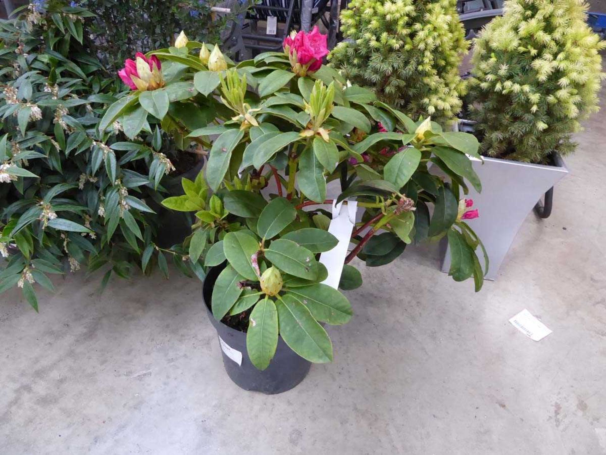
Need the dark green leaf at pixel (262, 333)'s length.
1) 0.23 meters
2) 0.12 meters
2
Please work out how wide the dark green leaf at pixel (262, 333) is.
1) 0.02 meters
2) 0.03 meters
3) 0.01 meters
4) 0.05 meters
4
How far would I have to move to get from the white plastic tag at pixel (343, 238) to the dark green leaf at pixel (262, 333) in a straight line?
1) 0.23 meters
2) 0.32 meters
1
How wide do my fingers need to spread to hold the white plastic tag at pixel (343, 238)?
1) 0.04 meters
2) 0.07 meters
1
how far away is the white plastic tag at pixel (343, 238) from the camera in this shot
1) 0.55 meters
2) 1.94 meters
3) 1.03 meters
3
